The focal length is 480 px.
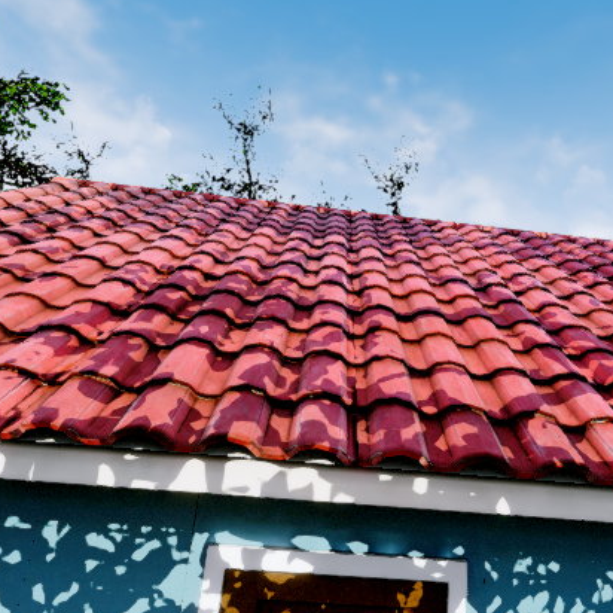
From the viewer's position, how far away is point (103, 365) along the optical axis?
3455 mm

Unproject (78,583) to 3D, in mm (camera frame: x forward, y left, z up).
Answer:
(3530, 1428, -1741)

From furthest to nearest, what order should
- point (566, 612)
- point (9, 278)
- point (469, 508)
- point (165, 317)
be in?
point (9, 278) → point (165, 317) → point (566, 612) → point (469, 508)

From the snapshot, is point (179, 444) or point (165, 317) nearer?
point (179, 444)

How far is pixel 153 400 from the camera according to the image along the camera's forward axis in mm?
3158

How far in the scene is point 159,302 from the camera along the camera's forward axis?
14.3ft

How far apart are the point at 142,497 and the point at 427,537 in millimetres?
1969

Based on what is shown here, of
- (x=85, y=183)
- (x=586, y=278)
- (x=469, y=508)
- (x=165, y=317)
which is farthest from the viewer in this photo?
(x=85, y=183)

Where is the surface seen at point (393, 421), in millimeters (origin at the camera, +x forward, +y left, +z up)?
(3096, -565, -717)

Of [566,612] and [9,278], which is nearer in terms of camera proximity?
[566,612]

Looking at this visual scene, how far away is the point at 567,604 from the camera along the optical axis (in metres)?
3.40

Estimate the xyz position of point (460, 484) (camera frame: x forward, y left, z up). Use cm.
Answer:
(290, -93, -104)

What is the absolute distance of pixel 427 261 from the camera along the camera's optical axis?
6.42m

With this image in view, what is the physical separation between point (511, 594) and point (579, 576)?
0.51 metres

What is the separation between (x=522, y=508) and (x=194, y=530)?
7.03ft

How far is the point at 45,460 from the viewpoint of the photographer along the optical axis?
9.83 feet

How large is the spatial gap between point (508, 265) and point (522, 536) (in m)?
3.78

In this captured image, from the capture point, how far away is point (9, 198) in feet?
23.4

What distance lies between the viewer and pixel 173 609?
349cm

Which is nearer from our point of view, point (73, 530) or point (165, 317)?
point (73, 530)

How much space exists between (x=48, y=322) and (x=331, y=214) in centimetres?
514

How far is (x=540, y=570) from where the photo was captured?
3429 millimetres

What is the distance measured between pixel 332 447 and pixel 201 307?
6.84ft
